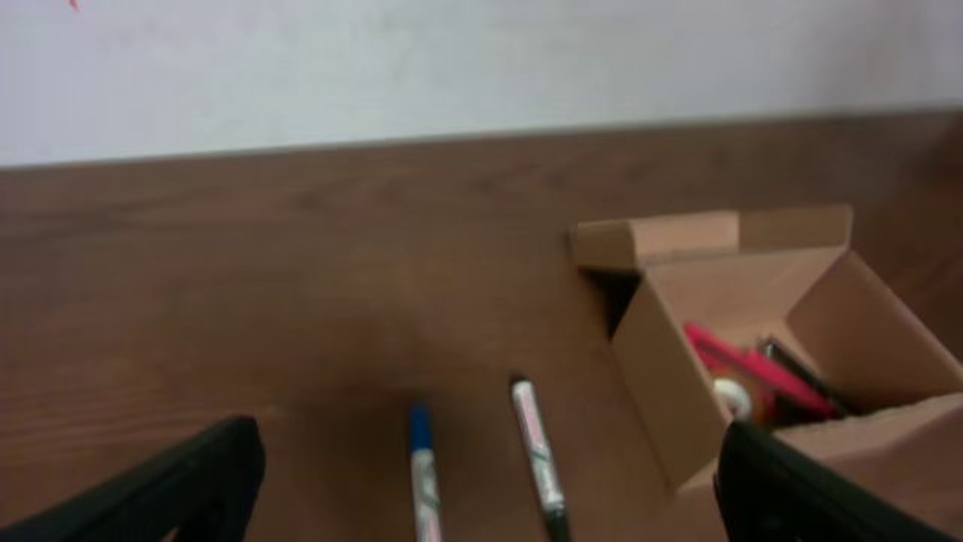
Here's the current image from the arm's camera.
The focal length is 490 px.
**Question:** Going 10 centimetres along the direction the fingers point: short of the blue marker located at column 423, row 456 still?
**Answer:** Yes.

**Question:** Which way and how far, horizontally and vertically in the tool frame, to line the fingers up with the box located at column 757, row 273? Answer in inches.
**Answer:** 9.1 to the right / 4.3 down

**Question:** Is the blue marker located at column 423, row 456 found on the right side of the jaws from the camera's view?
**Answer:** No.

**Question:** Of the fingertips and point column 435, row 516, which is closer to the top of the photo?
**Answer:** The fingertips.

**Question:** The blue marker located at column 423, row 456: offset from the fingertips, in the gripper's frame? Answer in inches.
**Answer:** 1.7 to the left / 7.9 down / 7.3 forward

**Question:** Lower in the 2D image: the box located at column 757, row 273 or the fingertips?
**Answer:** The fingertips.

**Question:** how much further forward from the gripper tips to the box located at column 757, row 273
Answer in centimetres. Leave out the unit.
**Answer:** 30.0

